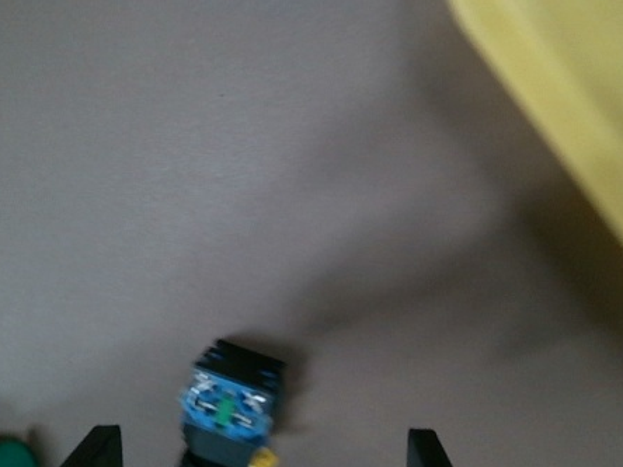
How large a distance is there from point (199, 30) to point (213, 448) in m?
0.16

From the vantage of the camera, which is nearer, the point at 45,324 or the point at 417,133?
the point at 417,133

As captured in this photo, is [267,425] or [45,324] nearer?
[267,425]

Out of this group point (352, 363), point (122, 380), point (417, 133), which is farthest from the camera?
point (122, 380)

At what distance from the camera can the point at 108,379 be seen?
24.8cm

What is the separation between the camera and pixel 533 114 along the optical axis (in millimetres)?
164

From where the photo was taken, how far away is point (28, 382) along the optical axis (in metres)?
0.26

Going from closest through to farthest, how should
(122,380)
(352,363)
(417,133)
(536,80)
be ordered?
(536,80), (417,133), (352,363), (122,380)

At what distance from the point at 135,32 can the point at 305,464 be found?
0.643ft

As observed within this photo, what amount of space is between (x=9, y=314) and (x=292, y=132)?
0.16m

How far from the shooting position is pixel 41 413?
0.26m

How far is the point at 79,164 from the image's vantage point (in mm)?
228

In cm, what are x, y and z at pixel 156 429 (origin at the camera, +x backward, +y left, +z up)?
(-25.0, 7.3, -9.2)

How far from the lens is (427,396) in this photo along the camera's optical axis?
0.734 feet

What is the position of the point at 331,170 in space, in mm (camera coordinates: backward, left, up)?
(-210, -8, 24)

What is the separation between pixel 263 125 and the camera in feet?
0.69

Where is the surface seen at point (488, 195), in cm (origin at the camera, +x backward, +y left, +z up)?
(-20.2, -6.6, 1.4)

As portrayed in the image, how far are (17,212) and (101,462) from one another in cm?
14.5

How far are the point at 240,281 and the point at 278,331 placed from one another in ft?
0.09

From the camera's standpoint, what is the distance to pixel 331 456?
237 millimetres

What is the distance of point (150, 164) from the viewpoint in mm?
223

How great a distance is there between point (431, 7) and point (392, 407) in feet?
0.51

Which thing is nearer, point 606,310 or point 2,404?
point 606,310
